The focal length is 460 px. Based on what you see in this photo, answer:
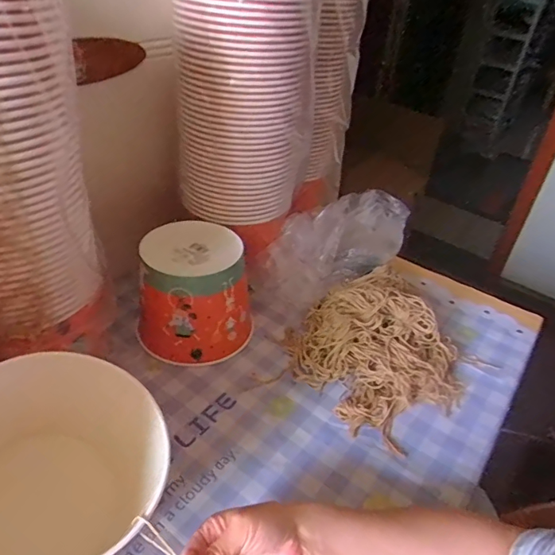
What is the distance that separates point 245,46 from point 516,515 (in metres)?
0.931

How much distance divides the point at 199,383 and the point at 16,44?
0.413m

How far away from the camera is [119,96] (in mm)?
679

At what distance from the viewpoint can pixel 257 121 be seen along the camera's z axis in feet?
1.976

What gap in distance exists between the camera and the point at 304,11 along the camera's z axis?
1.767 feet

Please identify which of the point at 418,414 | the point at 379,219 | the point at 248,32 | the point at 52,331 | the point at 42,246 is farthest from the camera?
the point at 379,219

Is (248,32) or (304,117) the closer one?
(248,32)

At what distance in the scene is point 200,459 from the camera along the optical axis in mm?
509

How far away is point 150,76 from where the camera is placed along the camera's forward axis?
2.129 ft

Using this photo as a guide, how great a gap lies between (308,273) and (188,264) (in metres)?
0.205

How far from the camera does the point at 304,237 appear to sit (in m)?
0.713

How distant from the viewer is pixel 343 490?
49.7 cm

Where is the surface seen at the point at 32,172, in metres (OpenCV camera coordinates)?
(-0.196, -0.084, 0.371)

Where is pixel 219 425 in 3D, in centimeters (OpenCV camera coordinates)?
(-6.9, 17.4, 54.7)

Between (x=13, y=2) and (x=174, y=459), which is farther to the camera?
(x=174, y=459)

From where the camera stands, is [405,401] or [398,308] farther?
[398,308]

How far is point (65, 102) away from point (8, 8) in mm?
74

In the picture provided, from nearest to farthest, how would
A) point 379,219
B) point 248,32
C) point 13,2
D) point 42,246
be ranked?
point 13,2
point 42,246
point 248,32
point 379,219

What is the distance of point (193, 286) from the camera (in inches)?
22.00

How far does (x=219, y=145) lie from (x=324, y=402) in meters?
0.360

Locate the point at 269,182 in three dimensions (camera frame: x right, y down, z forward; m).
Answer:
(-0.012, -0.136, 0.663)

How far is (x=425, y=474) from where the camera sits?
52.3 cm

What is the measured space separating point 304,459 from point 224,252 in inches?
10.54
